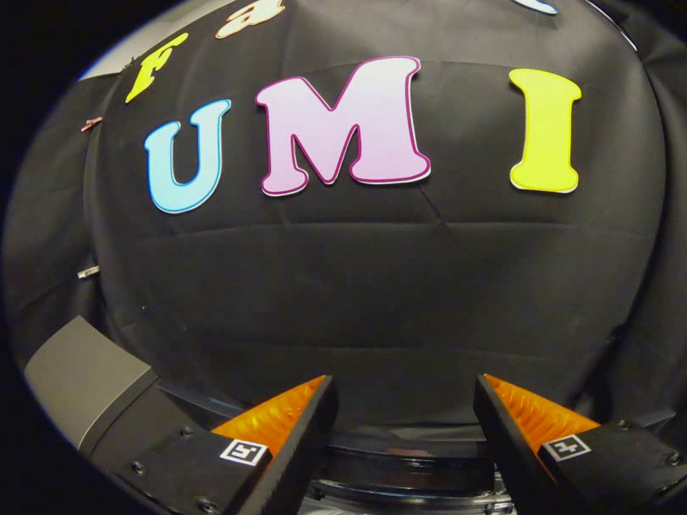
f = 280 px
camera-to-black cloth wall at (x=400, y=298) distance: 569 mm
the point at (x=451, y=405) distance to camera: 637 mm
more remote of the point at (x=210, y=328) and the point at (x=487, y=360): The point at (x=210, y=328)
the point at (x=420, y=97) distance from viewpoint: 423 mm
deeper of the point at (x=255, y=413) and the point at (x=355, y=75): The point at (x=355, y=75)
the point at (x=403, y=271) camera range: 548 mm
the point at (x=451, y=405) / the black cloth wall at (x=400, y=298) distance: 425 mm
